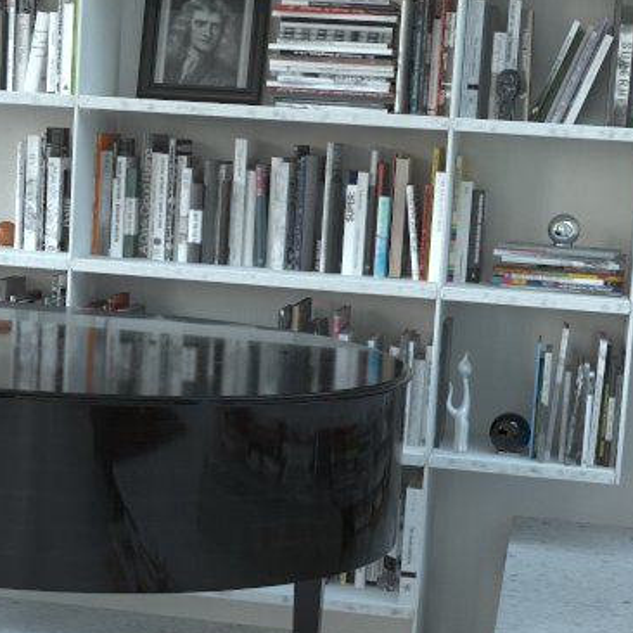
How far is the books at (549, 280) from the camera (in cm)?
345.1
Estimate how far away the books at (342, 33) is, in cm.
351.9
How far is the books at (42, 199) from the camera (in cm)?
368.6
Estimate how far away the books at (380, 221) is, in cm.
356.5
